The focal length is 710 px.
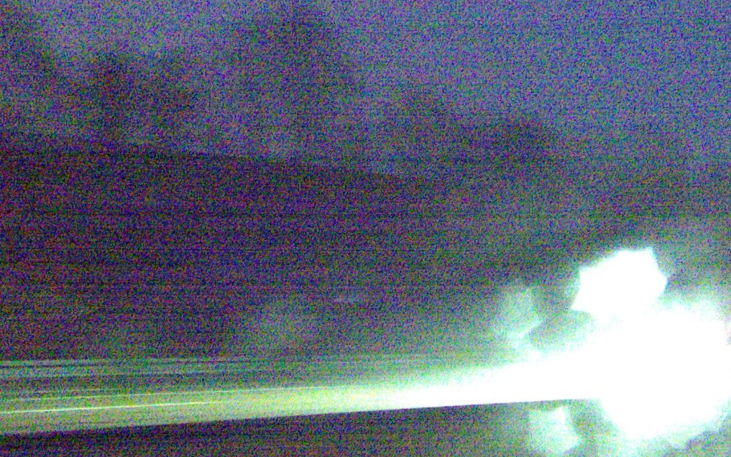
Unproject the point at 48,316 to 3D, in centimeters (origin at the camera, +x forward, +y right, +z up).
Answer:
(2882, -1202, -334)

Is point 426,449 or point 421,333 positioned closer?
point 426,449

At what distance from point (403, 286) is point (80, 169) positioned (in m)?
16.7

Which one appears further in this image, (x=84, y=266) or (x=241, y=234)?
(x=241, y=234)

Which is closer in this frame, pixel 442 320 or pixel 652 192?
pixel 442 320

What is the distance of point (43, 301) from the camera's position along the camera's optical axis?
2966cm

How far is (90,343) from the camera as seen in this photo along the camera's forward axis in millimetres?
27558

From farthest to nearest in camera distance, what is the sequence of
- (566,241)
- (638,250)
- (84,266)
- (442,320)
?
1. (638,250)
2. (566,241)
3. (442,320)
4. (84,266)

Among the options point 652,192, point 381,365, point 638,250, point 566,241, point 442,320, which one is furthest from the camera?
point 652,192

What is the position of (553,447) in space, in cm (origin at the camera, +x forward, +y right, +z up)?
(368, 102, -114)

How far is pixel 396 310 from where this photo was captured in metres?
34.5

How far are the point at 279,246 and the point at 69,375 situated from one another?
15.1 metres

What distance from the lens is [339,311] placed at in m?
33.8

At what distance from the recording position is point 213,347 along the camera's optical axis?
28965 millimetres

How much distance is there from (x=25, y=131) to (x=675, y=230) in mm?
45418

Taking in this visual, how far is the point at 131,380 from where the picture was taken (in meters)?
24.1

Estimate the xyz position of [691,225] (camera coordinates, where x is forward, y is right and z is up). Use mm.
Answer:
(56190, 26987, 417)

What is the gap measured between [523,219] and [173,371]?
26.6 meters

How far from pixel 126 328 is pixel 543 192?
31.4 m

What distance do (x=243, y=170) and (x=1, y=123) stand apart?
38.5 feet

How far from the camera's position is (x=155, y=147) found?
40813 millimetres

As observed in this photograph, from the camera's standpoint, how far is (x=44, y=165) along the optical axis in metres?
36.1

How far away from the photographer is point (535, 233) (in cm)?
4108
